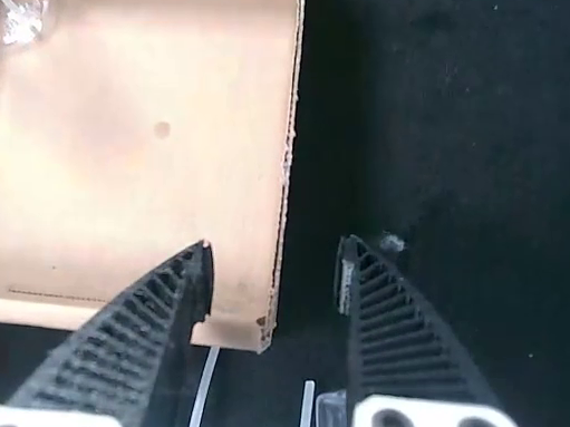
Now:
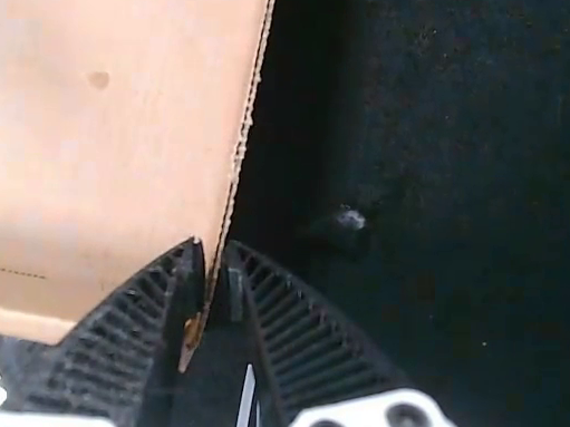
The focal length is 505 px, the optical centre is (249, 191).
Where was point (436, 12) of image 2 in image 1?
[455, 52]
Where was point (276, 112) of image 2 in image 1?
[315, 150]
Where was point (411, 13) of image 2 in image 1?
[431, 55]
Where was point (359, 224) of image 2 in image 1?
[399, 247]
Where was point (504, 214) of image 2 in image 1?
[538, 229]
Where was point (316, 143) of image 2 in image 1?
[353, 175]
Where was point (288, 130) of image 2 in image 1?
[327, 166]
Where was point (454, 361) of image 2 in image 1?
[503, 372]
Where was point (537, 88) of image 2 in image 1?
[557, 111]
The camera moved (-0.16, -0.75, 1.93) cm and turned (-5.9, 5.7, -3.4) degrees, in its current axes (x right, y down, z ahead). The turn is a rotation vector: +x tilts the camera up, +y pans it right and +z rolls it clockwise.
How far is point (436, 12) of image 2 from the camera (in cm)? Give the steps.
Match in image 1: (455, 52)
Lens distortion: small
Corrected for the turn = (455, 52) rotated by (5.9, -5.7, 3.4) degrees = (413, 12)
Disparity in x = 413 − 436 = -23 px
Pixels from centre = 413 − 249 = 164 px
Depth = (focal length × move right − pixels from centre × move ahead) ÷ disparity = (505 × (-0.16) − 164 × 1.93) ÷ (-23) = (-80.8 − 316.52) ÷ (-23) = -397.32 ÷ (-23) = 17.3 cm
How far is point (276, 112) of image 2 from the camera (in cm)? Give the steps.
Match in image 1: (315, 150)
Lens distortion: small
Corrected for the turn = (315, 150) rotated by (5.9, -5.7, 3.4) degrees = (269, 100)
Disparity in y = 100 − 112 = -12 px
Pixels from centre = 100 − 191 = -91 px
Depth = (focal length × move down − pixels from centre × move ahead) ÷ disparity = (505 × (-0.75) − (-91) × 1.93) ÷ (-12) = (-378.75 − (-175.63)) ÷ (-12) = -203.12 ÷ (-12) = 16.9 cm
